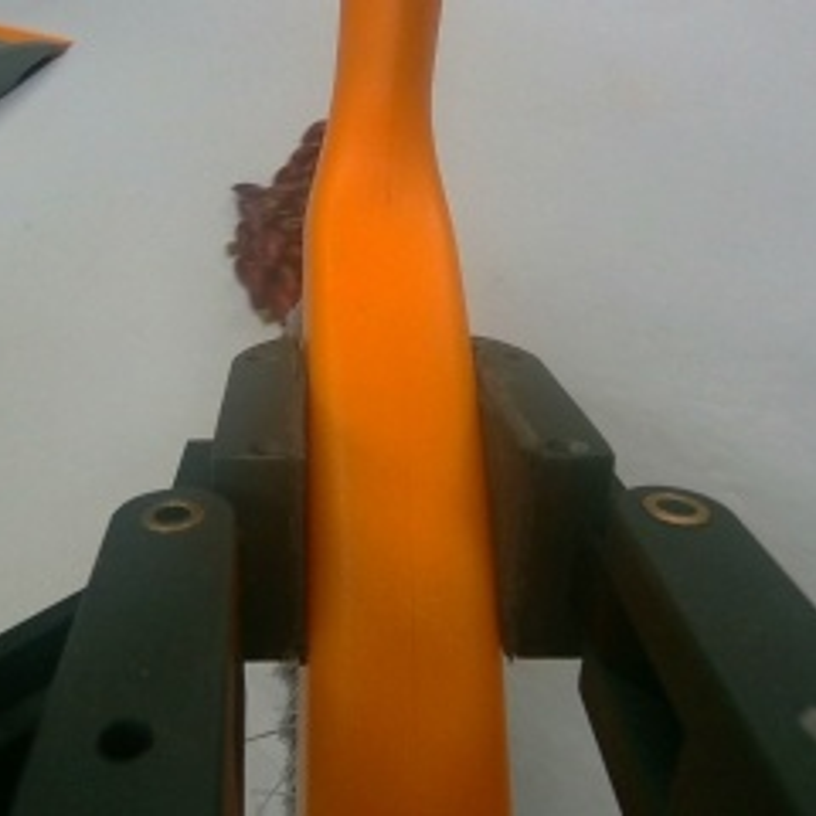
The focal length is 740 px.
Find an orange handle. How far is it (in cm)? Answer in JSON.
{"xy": [402, 712], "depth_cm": 7.8}
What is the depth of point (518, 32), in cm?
29.4
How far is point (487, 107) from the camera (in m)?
0.272
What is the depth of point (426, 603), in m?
0.081
